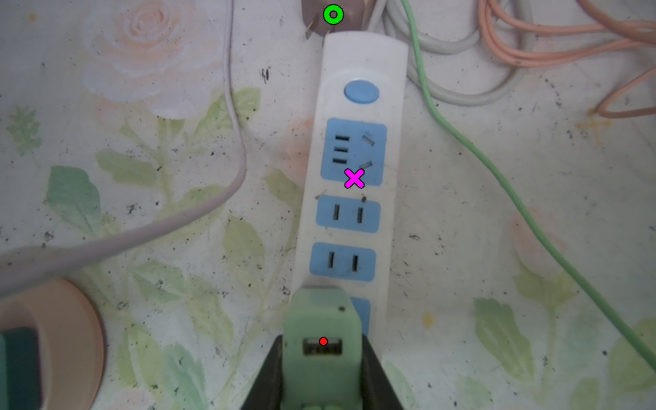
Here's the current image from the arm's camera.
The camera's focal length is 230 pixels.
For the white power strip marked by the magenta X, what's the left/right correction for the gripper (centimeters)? 2.0cm right
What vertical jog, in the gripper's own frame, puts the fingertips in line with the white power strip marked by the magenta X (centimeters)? 4.8cm up
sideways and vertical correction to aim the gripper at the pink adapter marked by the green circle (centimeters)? 1.0cm right, 13.1cm up
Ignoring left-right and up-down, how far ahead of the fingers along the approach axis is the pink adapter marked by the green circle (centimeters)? 12.8cm
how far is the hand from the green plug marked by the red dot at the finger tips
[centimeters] 2.1cm
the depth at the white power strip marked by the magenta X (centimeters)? 12.6cm
